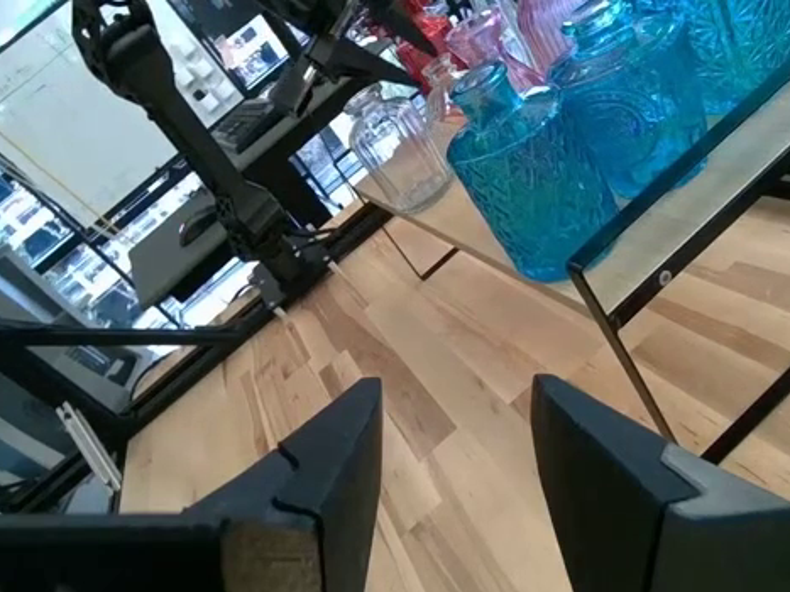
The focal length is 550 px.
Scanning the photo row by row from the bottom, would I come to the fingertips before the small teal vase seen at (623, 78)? yes
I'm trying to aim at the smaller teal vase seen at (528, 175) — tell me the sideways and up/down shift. 4.5 cm right, 2.3 cm up
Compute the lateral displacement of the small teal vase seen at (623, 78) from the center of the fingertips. 8.6 cm right
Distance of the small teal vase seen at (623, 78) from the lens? 24.6 cm
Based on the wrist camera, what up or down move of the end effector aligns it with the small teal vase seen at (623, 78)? 6.5 cm up
